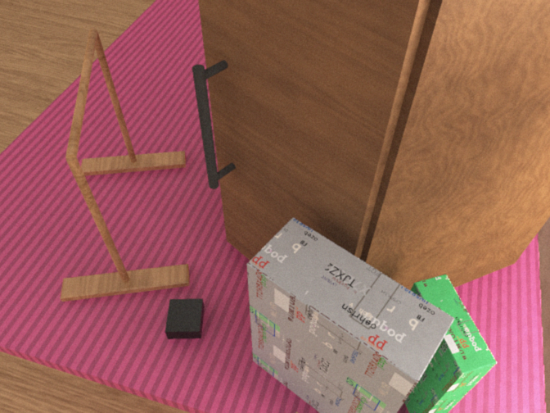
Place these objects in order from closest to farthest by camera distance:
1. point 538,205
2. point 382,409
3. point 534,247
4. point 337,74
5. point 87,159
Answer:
point 337,74 < point 382,409 < point 538,205 < point 534,247 < point 87,159

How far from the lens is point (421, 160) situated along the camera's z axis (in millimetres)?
378

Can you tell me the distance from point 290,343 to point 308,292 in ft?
0.312

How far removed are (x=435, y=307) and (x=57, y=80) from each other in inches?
82.29

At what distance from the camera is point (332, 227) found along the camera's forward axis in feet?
1.525

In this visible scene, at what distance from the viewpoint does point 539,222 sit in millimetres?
588

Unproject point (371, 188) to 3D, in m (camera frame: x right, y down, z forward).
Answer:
(0.081, -0.015, 0.389)

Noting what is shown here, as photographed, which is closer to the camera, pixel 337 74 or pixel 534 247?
pixel 337 74

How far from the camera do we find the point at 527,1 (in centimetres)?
28.9

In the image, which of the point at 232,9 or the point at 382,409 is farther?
the point at 382,409

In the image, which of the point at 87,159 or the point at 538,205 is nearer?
the point at 538,205

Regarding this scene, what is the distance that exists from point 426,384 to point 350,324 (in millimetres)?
167

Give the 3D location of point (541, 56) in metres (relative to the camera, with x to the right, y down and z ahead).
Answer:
(0.196, -0.111, 0.335)

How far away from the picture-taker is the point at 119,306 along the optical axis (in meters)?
0.628

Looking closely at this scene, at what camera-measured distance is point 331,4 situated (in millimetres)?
310

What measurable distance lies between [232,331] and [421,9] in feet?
1.492

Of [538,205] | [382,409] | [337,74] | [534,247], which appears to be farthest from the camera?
[534,247]

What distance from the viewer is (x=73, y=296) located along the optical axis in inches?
24.64

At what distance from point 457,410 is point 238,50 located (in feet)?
1.533

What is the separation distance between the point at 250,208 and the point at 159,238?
0.188 meters

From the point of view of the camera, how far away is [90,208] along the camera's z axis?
517mm

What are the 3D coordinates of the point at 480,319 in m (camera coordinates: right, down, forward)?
(0.274, 0.152, 0.616)

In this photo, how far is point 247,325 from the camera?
61.2 centimetres
